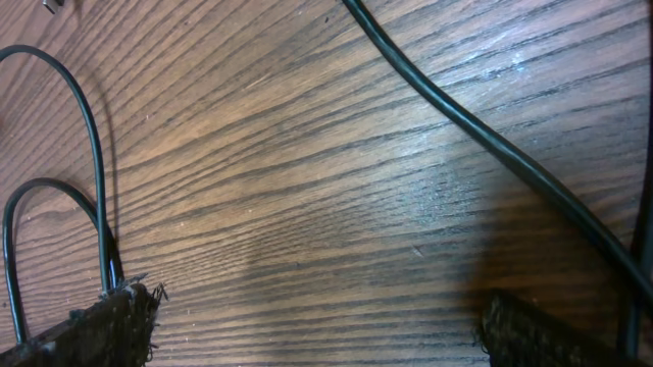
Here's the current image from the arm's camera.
**Question:** The spot at pixel (205, 257) closer than 9 inches to the lens? Return a boolean.
**Answer:** true

**Question:** Tell me how far into the scene the spot at pixel (536, 91) sits, measured from the camera. (in inches) Round it. Say it as you would aloud.
**Answer:** four inches

**Question:** Estimate the distance that separates the spot at pixel (205, 257) and the spot at pixel (504, 105). (in inches) Round it. Say it as you would aloud.
**Answer:** five inches

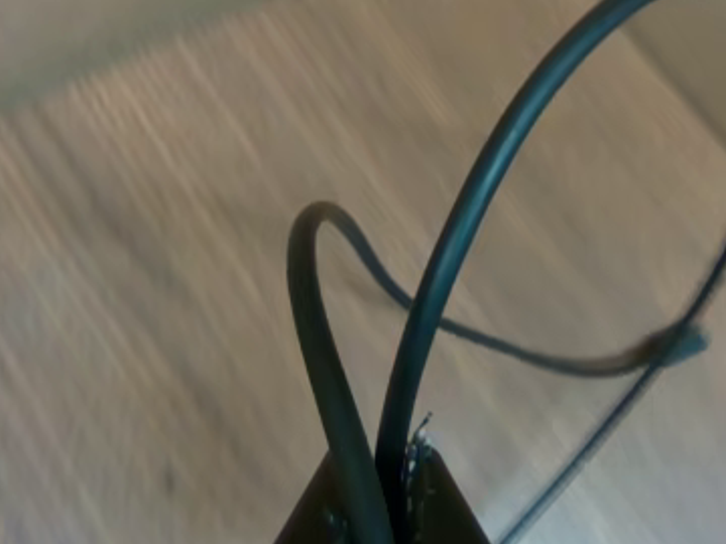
**Question:** The spot at pixel (33, 377) closer than 20 inches to the lens? Return a boolean.
**Answer:** true

**Question:** Tell me how far into the scene the spot at pixel (279, 192) sits, measured from the camera. (in inches) Round it. Say it as you would aloud.
**Answer:** eleven inches

**Question:** Estimate the distance that separates the spot at pixel (45, 57) and the spot at pixel (583, 291). (in inches) Round it. Say it as you would aloud.
**Answer:** ten inches

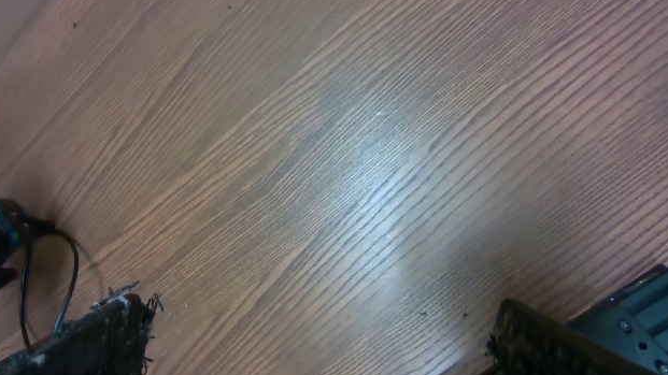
**Question:** The spot at pixel (521, 234) closer than 20 inches to the lens? Return a boolean.
**Answer:** true

**Question:** Tell me how far into the scene the spot at pixel (261, 276) sits, measured from the camera. (in inches) Round it. Say it as you would aloud.
**Answer:** fifteen inches

**Question:** Estimate the distance that separates the spot at pixel (572, 217) and the spot at pixel (521, 234). (in inches) Round it. Say it as you would aloud.
**Answer:** two inches

